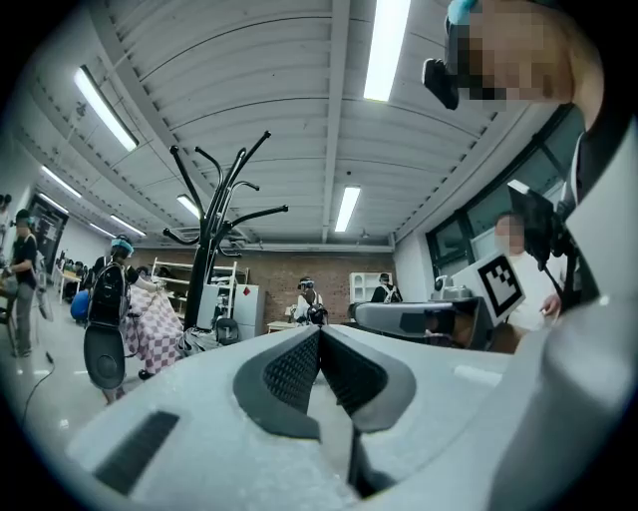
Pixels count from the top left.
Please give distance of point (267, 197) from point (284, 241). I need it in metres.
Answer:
1.60
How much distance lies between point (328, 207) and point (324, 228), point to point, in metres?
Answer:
0.71
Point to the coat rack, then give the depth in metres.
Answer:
(215, 249), 0.35 m
